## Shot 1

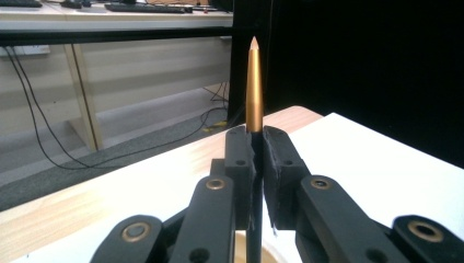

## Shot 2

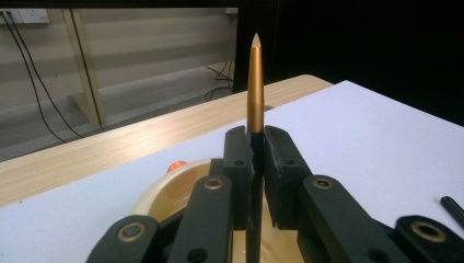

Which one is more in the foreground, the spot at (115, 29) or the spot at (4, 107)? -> the spot at (4, 107)
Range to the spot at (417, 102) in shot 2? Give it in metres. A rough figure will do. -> about 0.8 m
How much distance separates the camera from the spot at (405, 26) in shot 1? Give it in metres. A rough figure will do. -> about 0.8 m
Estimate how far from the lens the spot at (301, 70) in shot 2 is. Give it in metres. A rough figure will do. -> about 1.3 m
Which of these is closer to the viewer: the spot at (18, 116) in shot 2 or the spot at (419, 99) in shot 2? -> the spot at (419, 99) in shot 2
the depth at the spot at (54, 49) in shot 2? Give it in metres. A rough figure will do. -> about 1.0 m
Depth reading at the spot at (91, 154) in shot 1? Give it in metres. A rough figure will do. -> about 1.4 m
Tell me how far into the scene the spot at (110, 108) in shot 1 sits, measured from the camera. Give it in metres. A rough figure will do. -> about 1.3 m
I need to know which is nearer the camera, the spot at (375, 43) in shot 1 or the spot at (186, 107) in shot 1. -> the spot at (375, 43) in shot 1
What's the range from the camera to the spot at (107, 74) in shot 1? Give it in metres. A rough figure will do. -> about 1.2 m
